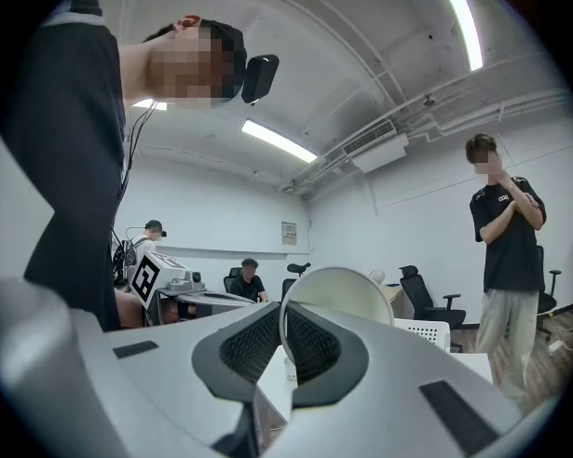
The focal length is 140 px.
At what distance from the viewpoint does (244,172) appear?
9.756 ft

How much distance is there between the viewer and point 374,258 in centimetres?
236.4

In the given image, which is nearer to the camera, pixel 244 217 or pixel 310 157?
pixel 310 157

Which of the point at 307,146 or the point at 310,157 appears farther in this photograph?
the point at 307,146

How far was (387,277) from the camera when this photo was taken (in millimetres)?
2109

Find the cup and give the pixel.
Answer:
(349, 296)

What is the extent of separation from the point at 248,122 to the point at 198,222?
6.101 ft

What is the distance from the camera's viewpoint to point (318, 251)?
3.475 m

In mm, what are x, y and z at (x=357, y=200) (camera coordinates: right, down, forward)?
(1491, -603, 2785)

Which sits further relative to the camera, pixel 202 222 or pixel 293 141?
pixel 202 222

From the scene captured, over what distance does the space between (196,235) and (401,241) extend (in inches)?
140.12

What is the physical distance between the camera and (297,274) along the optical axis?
3388mm

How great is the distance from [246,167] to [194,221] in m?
1.438

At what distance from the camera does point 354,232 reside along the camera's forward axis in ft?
9.057

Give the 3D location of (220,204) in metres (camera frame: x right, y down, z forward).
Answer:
(-1.315, -0.498, 2.645)

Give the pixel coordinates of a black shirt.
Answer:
[504, 239]

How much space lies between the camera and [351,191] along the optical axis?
290.7cm

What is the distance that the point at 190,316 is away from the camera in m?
0.145

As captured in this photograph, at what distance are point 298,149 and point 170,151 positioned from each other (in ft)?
7.747
